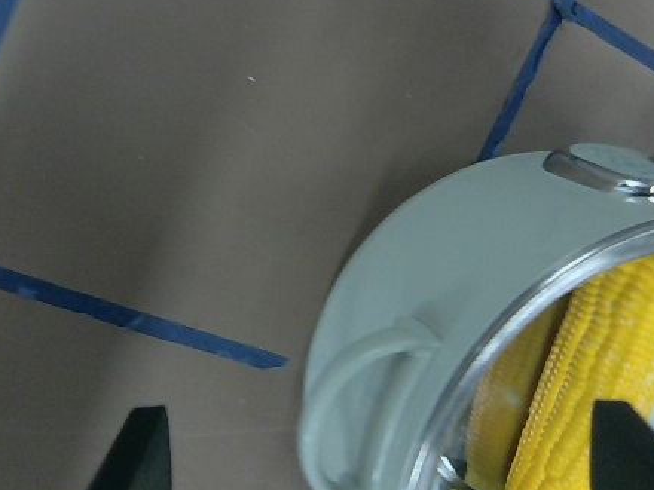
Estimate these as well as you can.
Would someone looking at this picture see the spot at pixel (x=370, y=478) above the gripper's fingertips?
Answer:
No.
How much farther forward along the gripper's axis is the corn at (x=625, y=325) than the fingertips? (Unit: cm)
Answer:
15.1 centimetres.
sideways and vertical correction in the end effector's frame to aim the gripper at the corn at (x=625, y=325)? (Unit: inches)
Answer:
Right 5.0 inches; down 1.1 inches.
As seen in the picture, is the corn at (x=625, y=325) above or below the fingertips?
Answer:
Above.
